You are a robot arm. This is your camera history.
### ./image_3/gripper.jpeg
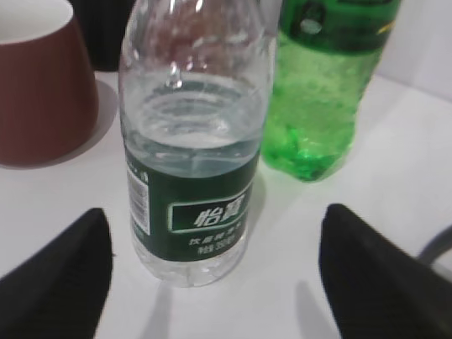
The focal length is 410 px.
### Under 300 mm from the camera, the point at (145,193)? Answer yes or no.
yes

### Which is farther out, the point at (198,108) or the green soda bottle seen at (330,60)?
Looks like the green soda bottle seen at (330,60).

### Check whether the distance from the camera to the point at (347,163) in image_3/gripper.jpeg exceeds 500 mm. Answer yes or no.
no

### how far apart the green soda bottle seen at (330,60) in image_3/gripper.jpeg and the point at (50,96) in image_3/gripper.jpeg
Best guess: 150 mm.

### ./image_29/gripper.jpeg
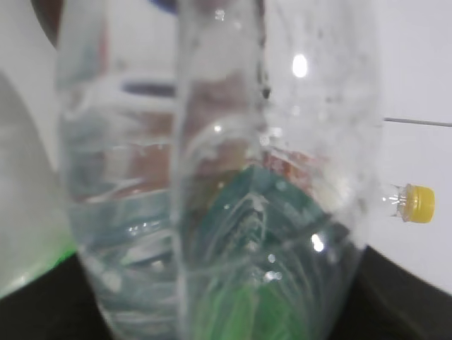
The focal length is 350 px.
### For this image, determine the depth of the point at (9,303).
Estimated at 65 mm.

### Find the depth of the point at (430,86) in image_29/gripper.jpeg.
Its depth is about 344 mm.

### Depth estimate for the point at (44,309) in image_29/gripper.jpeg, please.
About 63 mm from the camera.

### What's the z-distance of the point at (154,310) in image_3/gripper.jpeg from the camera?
I'd say 188 mm.

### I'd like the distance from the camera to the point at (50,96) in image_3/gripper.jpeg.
The camera is 223 mm from the point at (50,96) in image_3/gripper.jpeg.

